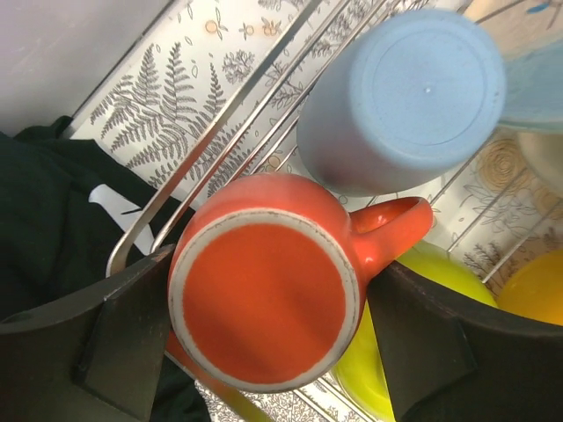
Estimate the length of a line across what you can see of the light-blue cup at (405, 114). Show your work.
True span ≈ 5.3 cm
Opposite edges: (360, 38), (440, 173)
Apparent span = √((440 - 360)² + (173 - 38)²) = 157 px
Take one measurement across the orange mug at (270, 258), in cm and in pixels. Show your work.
True span ≈ 6.2 cm
Opposite edges: (199, 209), (358, 320)
Apparent span = √((358 - 199)² + (320 - 209)²) = 194 px
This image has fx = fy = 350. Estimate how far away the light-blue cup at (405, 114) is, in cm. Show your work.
Distance from the camera = focal length · true span / apparent span = 350 · 5.3 / 157 = 11.8 cm
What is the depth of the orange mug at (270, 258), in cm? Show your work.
Distance from the camera = focal length · true span / apparent span = 350 · 6.2 / 194 = 11.2 cm
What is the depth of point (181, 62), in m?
0.25
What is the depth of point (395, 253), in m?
0.12
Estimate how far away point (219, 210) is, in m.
0.10
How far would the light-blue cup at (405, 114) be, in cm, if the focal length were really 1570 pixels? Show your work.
Distance from the camera = focal length · true span / apparent span = 1570 · 5.3 / 157 = 53.0 cm
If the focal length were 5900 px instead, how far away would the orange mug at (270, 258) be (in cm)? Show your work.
Distance from the camera = focal length · true span / apparent span = 5900 · 6.2 / 194 = 188.6 cm
